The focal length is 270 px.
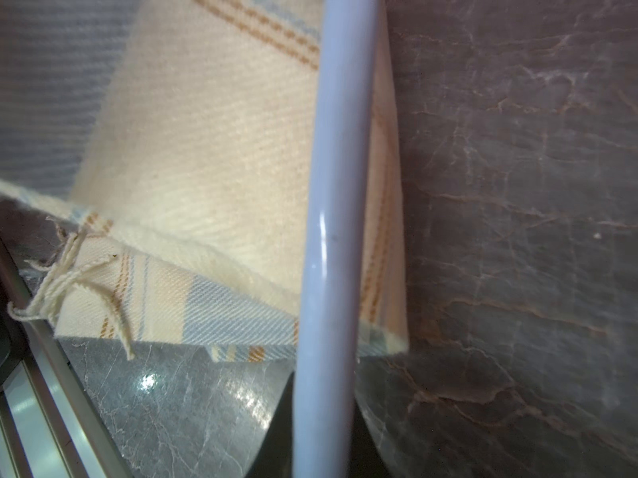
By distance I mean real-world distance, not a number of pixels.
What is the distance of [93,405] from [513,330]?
253mm

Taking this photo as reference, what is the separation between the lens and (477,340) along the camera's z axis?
0.418ft

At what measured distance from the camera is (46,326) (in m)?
0.218

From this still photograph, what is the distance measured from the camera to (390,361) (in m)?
0.134

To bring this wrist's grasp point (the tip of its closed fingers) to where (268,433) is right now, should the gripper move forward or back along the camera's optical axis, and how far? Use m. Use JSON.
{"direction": "back", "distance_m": 0.029}

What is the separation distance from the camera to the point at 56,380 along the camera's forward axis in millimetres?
194

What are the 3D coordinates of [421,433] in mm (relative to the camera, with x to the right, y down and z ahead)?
(45, 80, 121)

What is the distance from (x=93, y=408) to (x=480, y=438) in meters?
0.227

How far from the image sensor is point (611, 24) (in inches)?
6.54

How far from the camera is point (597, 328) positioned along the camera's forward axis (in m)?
0.117

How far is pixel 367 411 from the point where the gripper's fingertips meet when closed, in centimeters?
4.9

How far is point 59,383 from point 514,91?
0.362 meters

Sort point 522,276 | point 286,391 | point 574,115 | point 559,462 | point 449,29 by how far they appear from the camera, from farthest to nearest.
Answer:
point 449,29, point 574,115, point 522,276, point 559,462, point 286,391

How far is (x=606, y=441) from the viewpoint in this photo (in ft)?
0.342

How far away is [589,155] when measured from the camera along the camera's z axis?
142mm

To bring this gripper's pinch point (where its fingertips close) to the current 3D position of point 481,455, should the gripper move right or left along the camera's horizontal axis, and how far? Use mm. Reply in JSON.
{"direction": "right", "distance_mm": 68}

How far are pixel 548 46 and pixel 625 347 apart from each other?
17.1cm

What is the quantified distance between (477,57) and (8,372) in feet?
1.384

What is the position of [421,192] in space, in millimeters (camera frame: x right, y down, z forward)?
(62, -26, 163)

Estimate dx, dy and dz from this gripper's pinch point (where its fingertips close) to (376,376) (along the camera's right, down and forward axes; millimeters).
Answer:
(29, 14, 37)

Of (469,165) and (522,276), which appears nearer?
(522,276)

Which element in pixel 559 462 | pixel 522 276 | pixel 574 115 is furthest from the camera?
pixel 574 115

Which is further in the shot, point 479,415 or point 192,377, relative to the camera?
point 192,377

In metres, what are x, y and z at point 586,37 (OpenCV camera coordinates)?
(0.167, -0.118, 0.168)

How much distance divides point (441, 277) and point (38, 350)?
0.990ft

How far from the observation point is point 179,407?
15.9cm

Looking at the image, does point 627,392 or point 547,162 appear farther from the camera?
point 547,162
